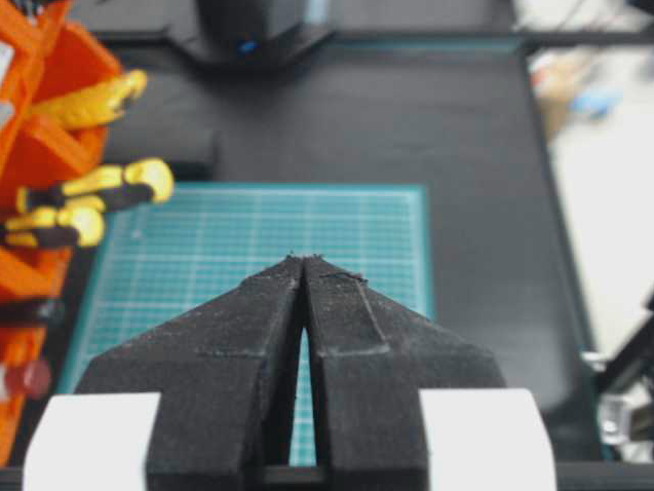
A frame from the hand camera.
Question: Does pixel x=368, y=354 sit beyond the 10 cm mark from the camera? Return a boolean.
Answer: false

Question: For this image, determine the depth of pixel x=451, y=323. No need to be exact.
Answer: The camera is 53 cm from pixel x=451, y=323.

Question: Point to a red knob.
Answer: x=27, y=378

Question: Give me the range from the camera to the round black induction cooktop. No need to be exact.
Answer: I can't find the round black induction cooktop in this picture.

